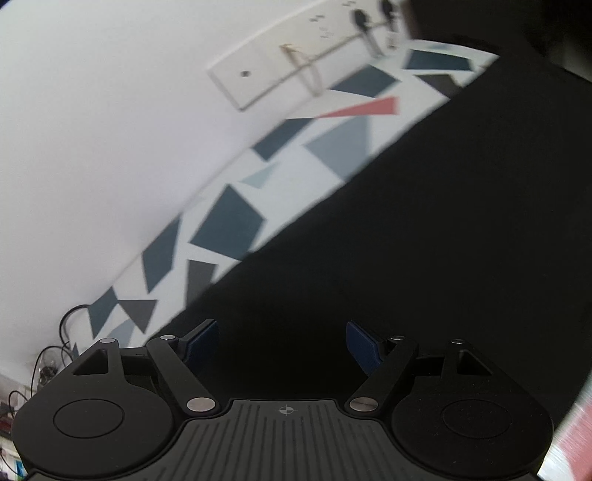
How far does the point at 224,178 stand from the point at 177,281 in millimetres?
183

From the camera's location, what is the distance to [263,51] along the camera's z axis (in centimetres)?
36.6

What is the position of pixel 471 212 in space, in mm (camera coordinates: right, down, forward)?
(147, -35, 180)

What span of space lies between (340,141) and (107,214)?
39.9 cm

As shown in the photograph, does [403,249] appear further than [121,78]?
No

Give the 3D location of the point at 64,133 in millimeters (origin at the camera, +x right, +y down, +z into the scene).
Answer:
(-352, -198, 302)

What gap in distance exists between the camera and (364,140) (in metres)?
0.312

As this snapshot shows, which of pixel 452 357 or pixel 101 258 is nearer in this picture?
pixel 452 357

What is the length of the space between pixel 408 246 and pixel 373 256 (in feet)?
0.090

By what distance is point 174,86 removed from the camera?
0.359 m

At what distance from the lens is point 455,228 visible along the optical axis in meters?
0.179

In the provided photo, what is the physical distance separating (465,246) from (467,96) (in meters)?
0.228

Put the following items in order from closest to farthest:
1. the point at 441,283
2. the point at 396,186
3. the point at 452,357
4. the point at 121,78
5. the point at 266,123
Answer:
the point at 452,357 → the point at 441,283 → the point at 396,186 → the point at 121,78 → the point at 266,123

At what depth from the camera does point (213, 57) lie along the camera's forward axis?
13.78 inches

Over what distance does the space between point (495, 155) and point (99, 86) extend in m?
0.533

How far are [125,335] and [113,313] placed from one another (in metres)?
0.078

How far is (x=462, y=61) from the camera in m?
0.303

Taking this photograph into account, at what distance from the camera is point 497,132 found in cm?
20.3

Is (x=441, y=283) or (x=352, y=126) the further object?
(x=352, y=126)

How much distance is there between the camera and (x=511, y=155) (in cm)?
18.3

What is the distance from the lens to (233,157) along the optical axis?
46.2cm

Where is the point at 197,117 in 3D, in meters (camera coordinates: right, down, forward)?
(-0.144, -0.234, 0.404)

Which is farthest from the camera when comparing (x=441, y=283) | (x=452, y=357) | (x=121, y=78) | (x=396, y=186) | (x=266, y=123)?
(x=266, y=123)
